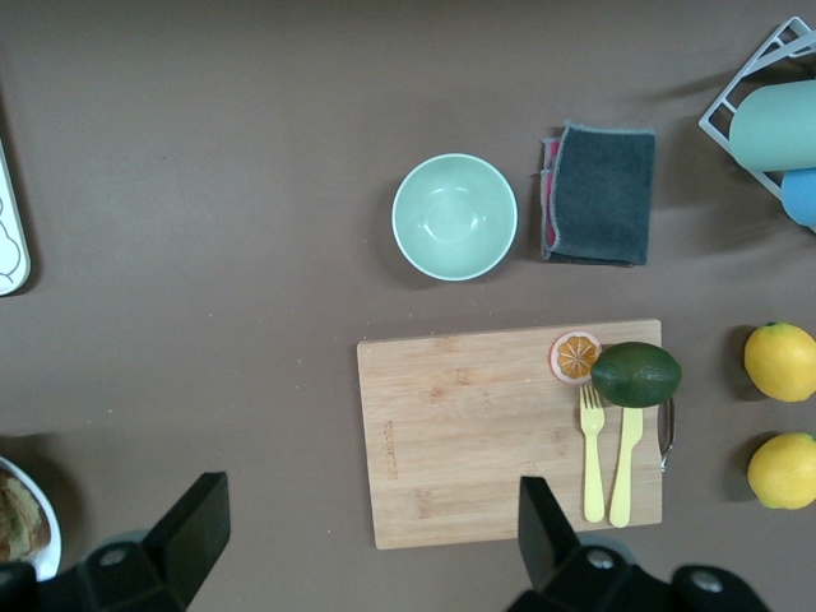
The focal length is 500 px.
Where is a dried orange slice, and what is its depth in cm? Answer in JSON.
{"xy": [576, 349], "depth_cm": 52.4}
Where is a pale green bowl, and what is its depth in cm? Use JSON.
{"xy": [454, 216], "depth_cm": 51.0}
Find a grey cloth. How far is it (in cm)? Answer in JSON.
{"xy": [596, 181], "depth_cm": 50.5}
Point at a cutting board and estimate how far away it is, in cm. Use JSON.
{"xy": [468, 413], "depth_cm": 53.4}
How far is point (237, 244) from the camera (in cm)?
51.9
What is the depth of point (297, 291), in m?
0.527
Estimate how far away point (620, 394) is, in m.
0.485
